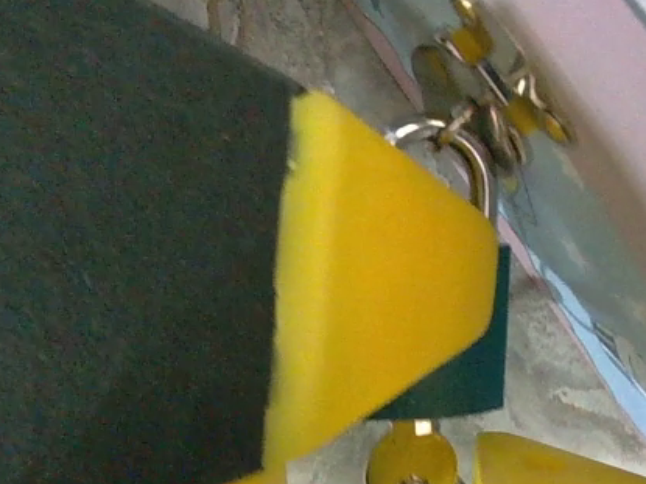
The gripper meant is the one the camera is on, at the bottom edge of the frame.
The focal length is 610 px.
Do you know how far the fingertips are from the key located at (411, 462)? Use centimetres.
0.7 cm
